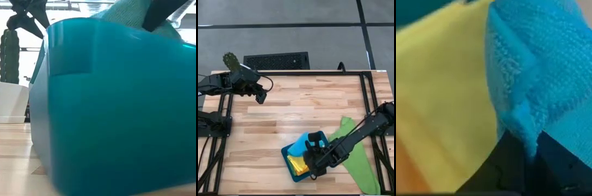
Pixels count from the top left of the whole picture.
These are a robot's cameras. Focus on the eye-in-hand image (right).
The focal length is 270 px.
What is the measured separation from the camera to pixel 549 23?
0.364 feet

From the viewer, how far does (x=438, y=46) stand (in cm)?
17.0

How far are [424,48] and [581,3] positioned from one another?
0.187 m

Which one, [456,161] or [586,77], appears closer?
[586,77]

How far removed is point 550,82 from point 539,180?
0.134ft

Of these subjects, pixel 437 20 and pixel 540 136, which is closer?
pixel 540 136

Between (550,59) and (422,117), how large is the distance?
91mm

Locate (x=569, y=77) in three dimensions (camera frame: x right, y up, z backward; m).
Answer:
(0.030, 0.008, -0.106)

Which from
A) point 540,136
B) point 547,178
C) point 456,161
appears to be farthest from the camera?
point 456,161

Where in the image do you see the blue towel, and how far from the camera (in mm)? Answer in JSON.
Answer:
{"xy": [560, 82], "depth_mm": 105}

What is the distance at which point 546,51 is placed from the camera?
0.108m

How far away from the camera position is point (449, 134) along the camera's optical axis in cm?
16.3

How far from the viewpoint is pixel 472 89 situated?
17.0 cm

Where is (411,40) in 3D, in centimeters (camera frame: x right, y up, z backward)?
(-5.2, 3.7, -16.8)

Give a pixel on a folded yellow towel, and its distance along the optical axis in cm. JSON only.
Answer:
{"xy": [430, 98], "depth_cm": 16.5}

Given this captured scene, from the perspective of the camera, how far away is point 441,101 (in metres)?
0.165

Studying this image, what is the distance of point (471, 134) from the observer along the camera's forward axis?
0.543 ft

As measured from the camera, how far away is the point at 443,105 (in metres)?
0.165

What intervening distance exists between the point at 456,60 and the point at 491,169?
0.367ft
